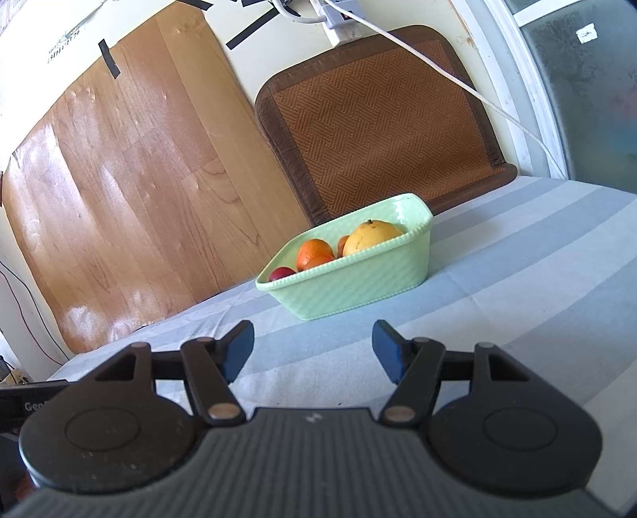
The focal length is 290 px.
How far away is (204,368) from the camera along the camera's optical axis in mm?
73

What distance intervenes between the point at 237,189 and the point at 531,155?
55.5 centimetres

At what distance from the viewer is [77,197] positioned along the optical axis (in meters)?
0.496

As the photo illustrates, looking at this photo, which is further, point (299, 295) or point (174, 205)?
point (174, 205)

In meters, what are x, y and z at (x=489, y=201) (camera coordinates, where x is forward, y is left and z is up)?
(0.345, -0.242, 0.072)

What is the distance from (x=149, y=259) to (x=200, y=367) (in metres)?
0.549

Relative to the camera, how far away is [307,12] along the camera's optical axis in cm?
39.5

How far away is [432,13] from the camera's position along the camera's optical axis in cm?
38.4

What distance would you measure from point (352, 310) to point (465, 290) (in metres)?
0.099

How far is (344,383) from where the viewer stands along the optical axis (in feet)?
0.580

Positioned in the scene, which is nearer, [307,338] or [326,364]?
[326,364]

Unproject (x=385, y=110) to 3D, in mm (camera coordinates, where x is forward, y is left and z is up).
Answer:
(434, -123, 236)

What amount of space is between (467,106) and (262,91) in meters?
0.357

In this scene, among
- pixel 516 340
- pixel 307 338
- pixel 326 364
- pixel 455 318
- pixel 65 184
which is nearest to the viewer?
pixel 516 340

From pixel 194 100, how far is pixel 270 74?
0.459 ft

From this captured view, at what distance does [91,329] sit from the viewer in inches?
22.92

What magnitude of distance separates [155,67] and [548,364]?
654 millimetres

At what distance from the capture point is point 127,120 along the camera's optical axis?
451 mm

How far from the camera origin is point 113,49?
0.396 m

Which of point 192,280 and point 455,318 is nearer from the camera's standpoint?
point 455,318

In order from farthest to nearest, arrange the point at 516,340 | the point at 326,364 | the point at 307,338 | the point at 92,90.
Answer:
the point at 92,90
the point at 307,338
the point at 326,364
the point at 516,340

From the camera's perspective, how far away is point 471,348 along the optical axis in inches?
5.86

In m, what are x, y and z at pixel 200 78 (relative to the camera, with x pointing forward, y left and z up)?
(0.429, 0.193, 0.309)
